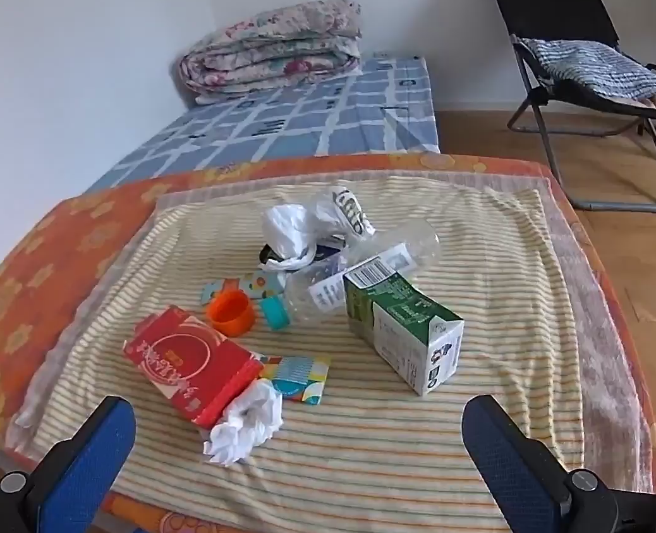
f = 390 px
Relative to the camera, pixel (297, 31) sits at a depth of 48.2in.
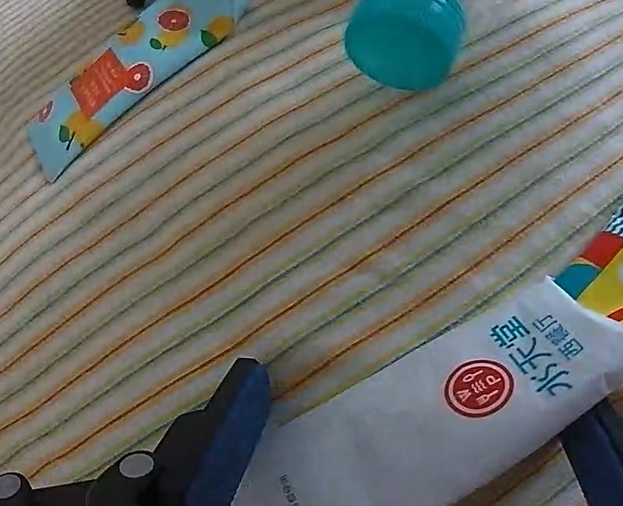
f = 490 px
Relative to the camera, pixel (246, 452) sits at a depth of 3.9in.
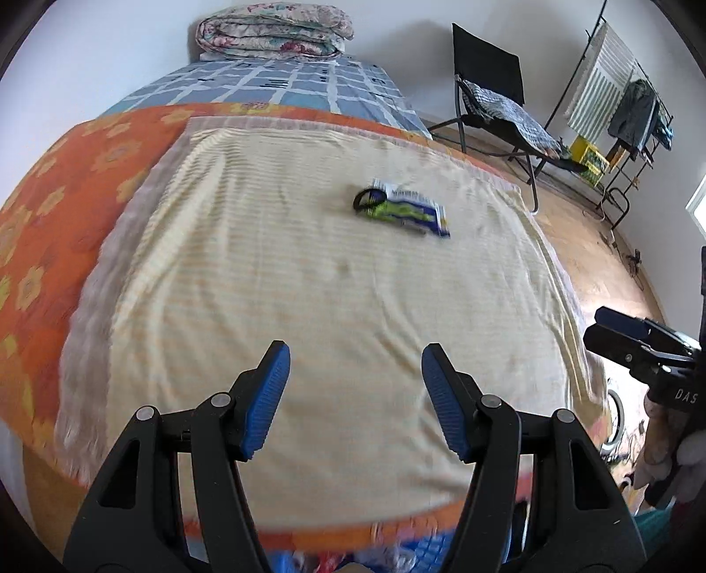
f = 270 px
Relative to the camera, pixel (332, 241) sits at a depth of 10.1in.
